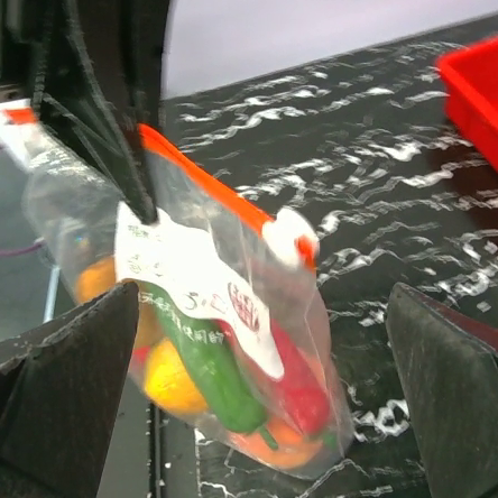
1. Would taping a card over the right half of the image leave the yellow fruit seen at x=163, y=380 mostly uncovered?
Yes
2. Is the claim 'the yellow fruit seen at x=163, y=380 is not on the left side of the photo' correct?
No
